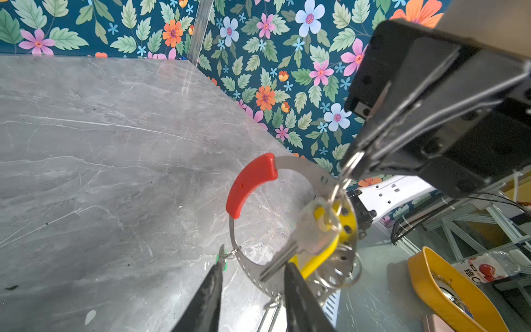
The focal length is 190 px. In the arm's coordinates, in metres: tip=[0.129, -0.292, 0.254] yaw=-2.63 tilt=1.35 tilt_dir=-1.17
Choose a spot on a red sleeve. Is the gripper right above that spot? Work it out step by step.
Red sleeve: at (249, 184)
Going straight down, the gripper lands: below the image
Offset right in the image: about -0.005 m
Offset up in the image: about 0.053 m
Image right, in the arm's axes = (cos(yaw), sin(yaw)) = (cos(-2.63), sin(-2.63)) = (-0.872, -0.490)
Image up, in the arm's axes = (-sin(yaw), cos(yaw)) = (0.490, -0.872)
Move = offset right * image right + offset up * image up = -0.005 * (-0.872, -0.490) + 0.053 * (0.490, -0.872) = (0.030, -0.044) m
Goal = tip + move = (0.129, -0.292) + (0.030, -0.044) = (0.159, -0.336) m
Distance to move = sqrt(0.030^2 + (-0.044)^2) = 0.053 m
Lined up (within 0.02 m)? 0.053 >= 0.02, so no
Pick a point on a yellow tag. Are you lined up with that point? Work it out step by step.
Yellow tag: at (330, 247)
Going straight down, the gripper lands: below the image
Offset right in the image: about 0.022 m
Offset up in the image: about 0.002 m
Image right, in the arm's axes = (cos(yaw), sin(yaw)) = (cos(-2.63), sin(-2.63)) = (-0.872, -0.490)
Image up, in the arm's axes = (-sin(yaw), cos(yaw)) = (0.490, -0.872)
Move = offset right * image right + offset up * image up = 0.022 * (-0.872, -0.490) + 0.002 * (0.490, -0.872) = (-0.018, -0.013) m
Goal = tip + move = (0.129, -0.292) + (-0.018, -0.013) = (0.111, -0.305) m
Distance to move = sqrt((-0.018)^2 + (-0.013)^2) = 0.022 m
Lined up (within 0.02 m)? 0.022 >= 0.02, so no
